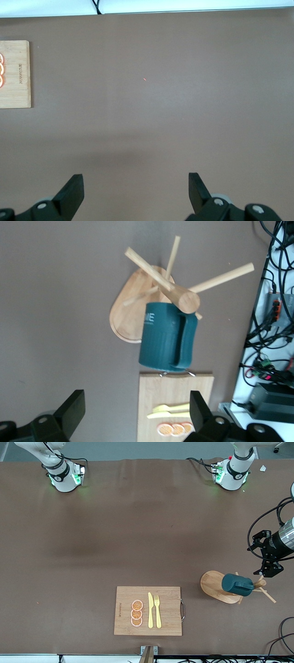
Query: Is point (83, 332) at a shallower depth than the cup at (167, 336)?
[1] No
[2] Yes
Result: 1
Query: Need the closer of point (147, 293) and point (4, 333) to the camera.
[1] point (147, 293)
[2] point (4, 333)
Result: 1
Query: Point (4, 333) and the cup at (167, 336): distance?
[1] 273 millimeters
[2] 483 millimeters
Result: 2
